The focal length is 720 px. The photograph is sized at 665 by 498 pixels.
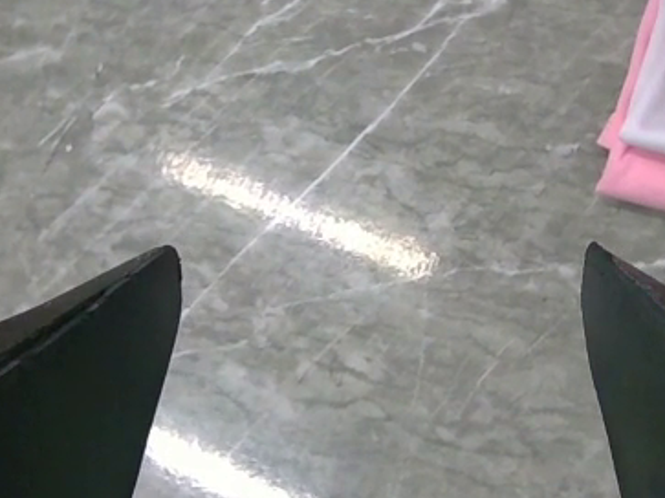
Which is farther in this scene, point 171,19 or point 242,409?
point 171,19

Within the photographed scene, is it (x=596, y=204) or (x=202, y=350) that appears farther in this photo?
(x=202, y=350)

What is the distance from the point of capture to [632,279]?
0.117 m

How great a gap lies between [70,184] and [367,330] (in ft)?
0.702

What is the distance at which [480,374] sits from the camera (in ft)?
1.199

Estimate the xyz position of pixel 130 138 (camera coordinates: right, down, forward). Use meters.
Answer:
(-0.125, -0.070, 0.458)

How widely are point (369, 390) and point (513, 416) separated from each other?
2.94 inches

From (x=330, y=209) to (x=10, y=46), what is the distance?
268mm

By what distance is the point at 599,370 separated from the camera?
13.3 cm

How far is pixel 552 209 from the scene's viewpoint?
1.218 ft

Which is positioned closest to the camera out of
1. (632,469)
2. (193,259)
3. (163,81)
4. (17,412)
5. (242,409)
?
(17,412)

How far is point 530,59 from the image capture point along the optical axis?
0.392 m

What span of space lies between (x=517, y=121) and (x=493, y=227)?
6.2 cm

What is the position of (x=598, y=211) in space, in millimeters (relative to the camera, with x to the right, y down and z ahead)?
(138, -19, 364)

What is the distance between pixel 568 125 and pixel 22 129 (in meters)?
0.347

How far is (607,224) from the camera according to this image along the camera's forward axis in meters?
0.361

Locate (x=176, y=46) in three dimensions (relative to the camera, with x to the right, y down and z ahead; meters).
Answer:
(-0.100, -0.131, 0.464)

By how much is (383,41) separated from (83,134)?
0.660ft

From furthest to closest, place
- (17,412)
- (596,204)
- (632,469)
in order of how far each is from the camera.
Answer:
(596,204)
(632,469)
(17,412)

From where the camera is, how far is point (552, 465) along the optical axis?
13.66 inches

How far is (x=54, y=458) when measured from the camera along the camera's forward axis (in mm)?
104

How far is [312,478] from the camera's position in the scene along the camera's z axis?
0.380m

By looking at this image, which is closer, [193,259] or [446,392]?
[446,392]
